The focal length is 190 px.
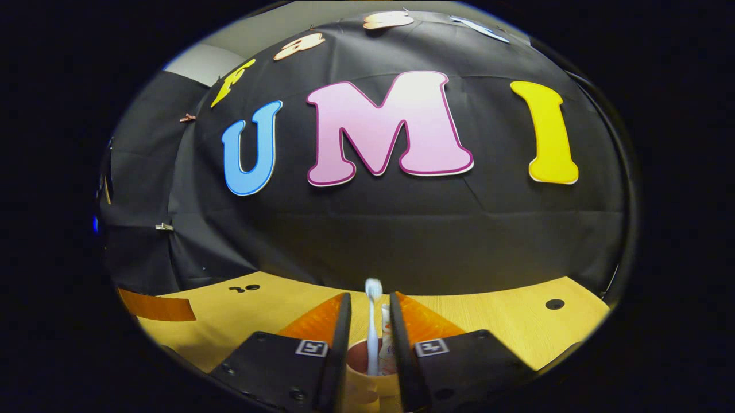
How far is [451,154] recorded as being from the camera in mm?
332

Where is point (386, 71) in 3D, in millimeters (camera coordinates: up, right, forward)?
(394, 47, 333)

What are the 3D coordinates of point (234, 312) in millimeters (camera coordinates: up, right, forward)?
(-294, -343, 314)

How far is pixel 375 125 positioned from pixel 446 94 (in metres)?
0.19

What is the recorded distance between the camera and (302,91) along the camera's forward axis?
15.69 inches

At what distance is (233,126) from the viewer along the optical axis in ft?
1.58

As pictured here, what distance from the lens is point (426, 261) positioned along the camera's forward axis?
39.8cm

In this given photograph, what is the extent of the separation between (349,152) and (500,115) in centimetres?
36.7

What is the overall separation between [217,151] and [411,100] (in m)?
0.74

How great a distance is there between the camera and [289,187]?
45.6 centimetres

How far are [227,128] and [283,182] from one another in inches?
16.98

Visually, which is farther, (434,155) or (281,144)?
(281,144)

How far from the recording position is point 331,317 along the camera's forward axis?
95 millimetres

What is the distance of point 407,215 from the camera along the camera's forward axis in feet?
1.27

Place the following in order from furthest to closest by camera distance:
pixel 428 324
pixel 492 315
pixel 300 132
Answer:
1. pixel 300 132
2. pixel 492 315
3. pixel 428 324

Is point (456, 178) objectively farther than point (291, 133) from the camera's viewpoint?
No

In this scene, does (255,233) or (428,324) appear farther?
(255,233)

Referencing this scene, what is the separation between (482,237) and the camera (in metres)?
0.35

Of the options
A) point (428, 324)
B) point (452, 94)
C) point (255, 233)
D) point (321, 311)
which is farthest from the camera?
point (255, 233)

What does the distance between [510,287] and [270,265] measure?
2.544ft

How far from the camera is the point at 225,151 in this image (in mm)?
511

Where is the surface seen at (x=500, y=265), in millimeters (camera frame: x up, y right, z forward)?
(-146, 317, 342)

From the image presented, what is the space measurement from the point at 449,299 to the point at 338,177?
434mm
